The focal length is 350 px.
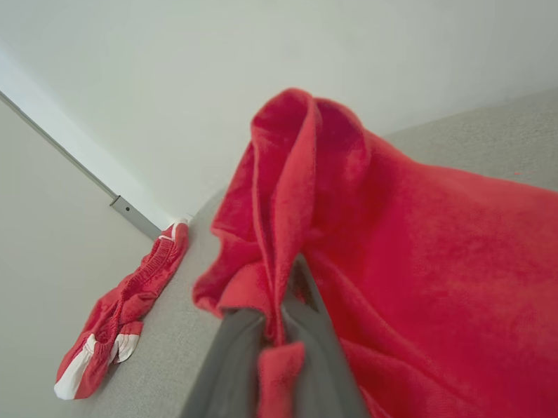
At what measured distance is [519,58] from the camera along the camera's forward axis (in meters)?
0.414

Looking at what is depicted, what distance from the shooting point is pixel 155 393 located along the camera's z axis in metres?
0.295

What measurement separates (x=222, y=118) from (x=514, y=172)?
1.953 ft

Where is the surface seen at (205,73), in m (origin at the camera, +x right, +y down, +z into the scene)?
(-0.135, -0.248, 0.673)

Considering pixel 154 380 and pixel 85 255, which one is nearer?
pixel 154 380

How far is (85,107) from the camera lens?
94.1 centimetres

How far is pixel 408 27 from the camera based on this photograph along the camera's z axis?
0.456 metres

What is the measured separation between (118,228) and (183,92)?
0.520m

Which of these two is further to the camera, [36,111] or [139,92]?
[36,111]

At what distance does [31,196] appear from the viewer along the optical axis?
923 millimetres

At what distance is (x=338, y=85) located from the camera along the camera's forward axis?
21.94 inches

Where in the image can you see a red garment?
(473, 289)

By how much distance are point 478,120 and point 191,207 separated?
2.796ft

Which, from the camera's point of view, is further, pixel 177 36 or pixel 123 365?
pixel 177 36

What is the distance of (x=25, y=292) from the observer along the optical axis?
2.830ft

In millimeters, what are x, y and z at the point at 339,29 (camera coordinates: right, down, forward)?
(84, -246, 502)

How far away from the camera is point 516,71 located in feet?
1.389

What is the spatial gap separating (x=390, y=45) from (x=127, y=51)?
523mm
